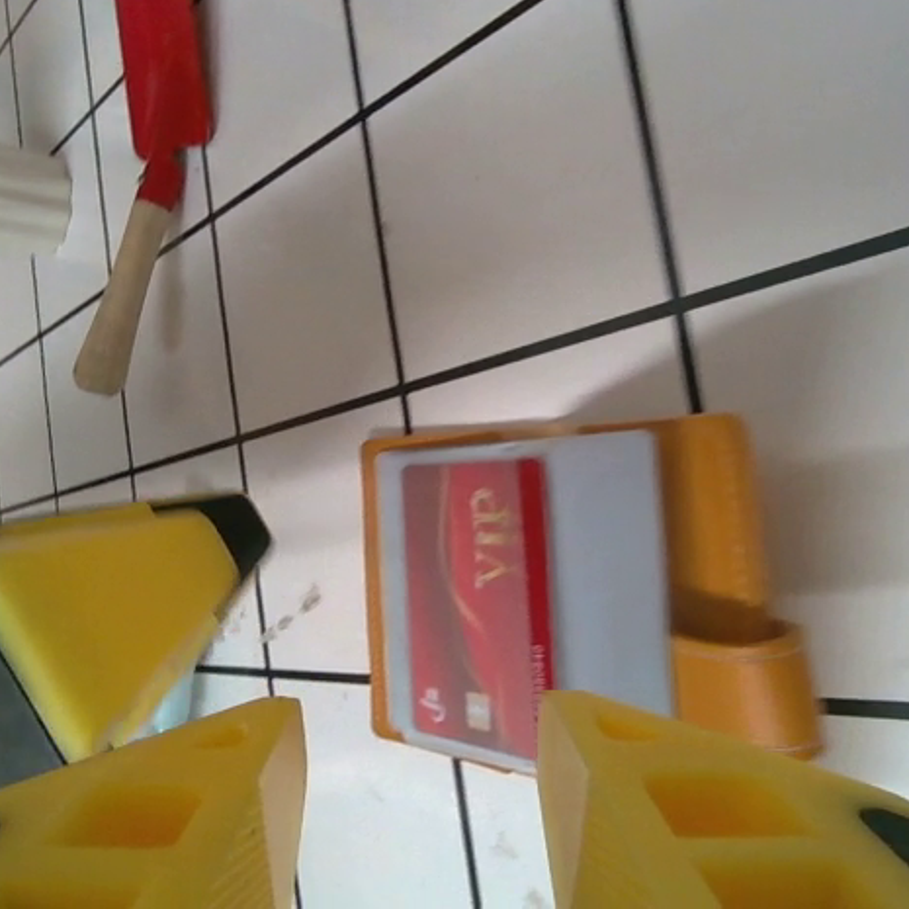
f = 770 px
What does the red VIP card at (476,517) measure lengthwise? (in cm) 9
